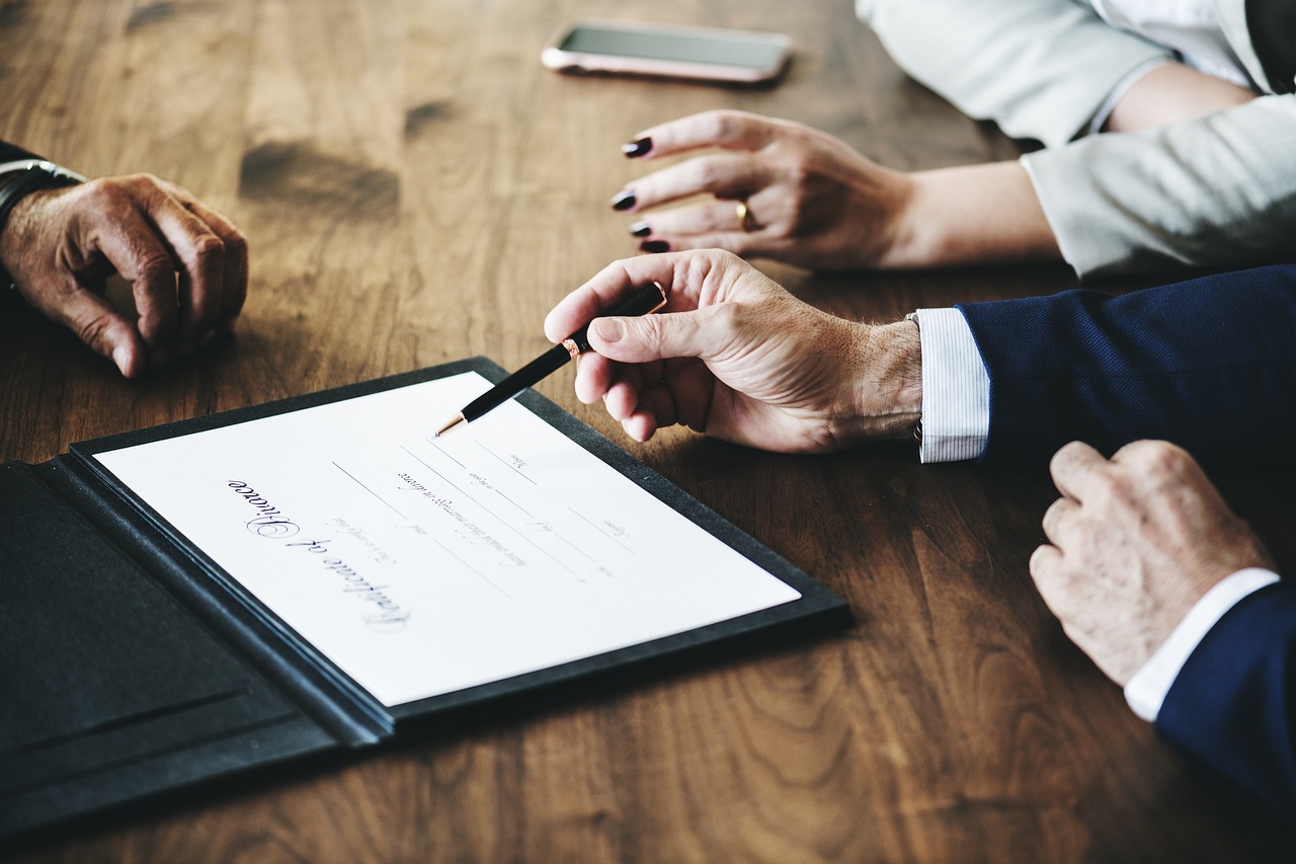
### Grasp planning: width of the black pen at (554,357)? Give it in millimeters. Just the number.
10

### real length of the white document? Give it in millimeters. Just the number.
295

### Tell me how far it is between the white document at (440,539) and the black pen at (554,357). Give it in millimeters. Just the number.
124

